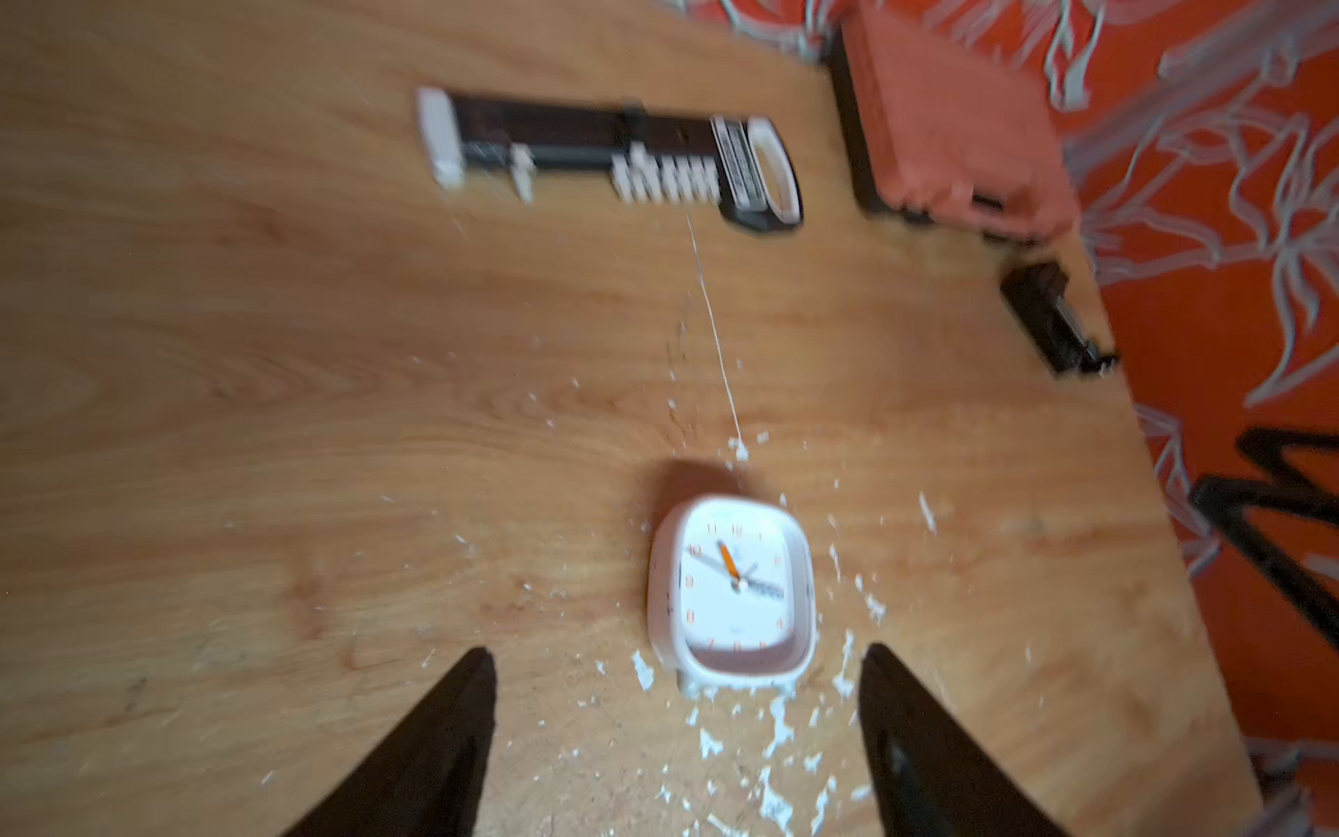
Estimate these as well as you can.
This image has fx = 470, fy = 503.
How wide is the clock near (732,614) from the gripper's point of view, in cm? 9.4
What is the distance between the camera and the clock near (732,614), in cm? 25.4
